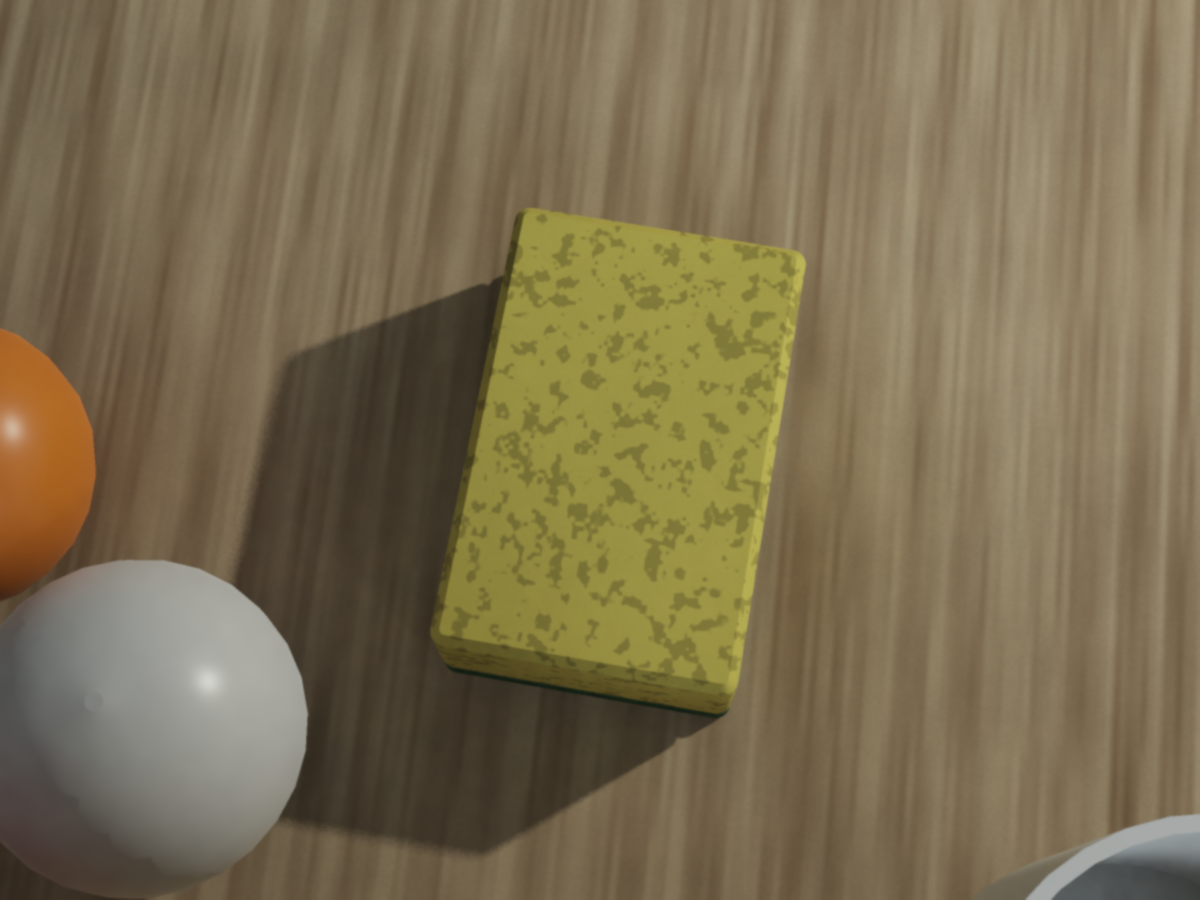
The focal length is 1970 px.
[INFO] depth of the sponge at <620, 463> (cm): 40.3
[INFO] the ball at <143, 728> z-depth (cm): 35.9
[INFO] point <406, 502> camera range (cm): 43.8
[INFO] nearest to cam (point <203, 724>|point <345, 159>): point <203, 724>
